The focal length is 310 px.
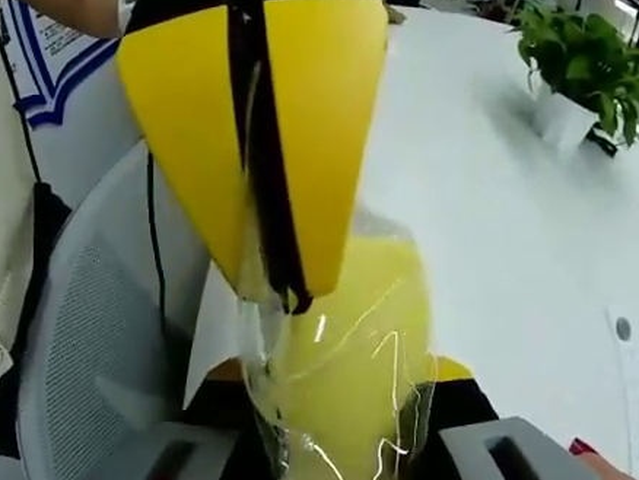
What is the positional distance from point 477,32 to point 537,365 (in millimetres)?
1370

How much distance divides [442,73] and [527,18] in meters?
0.31

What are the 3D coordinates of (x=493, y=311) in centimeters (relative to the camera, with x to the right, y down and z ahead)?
(21.1, 9.1, 32.7)

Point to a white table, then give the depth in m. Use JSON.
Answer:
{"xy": [525, 223], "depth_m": 0.399}

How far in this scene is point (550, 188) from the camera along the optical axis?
440mm

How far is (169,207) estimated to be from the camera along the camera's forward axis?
35.9cm

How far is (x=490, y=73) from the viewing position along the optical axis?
72.1cm

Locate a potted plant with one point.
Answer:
(584, 70)

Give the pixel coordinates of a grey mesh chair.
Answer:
(88,340)

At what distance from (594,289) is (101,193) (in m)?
0.66

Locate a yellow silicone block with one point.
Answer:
(342, 369)

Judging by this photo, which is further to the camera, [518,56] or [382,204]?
[518,56]

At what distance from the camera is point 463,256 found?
0.38 metres

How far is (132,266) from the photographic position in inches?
12.15

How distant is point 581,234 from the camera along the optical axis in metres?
0.38

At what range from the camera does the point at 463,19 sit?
1.15 meters

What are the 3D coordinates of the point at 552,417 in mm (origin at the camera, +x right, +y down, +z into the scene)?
(265, 217, 236)

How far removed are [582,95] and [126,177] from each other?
2.451ft

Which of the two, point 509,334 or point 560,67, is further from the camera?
point 560,67

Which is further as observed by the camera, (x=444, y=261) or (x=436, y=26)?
(x=436, y=26)

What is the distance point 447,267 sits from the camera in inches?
14.49
